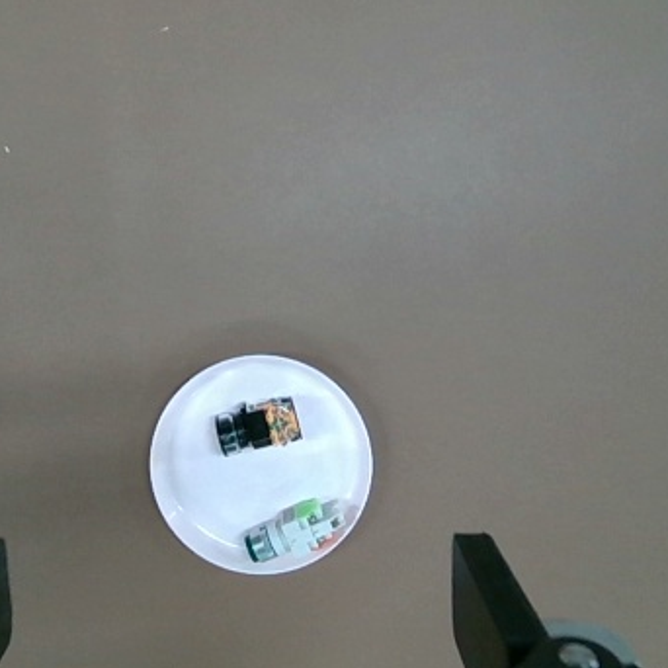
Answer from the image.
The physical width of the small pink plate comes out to 7 inches.
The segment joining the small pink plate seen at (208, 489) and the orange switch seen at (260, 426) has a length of 3 inches.
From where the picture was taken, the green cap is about 24 inches away.
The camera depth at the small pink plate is 25 inches.
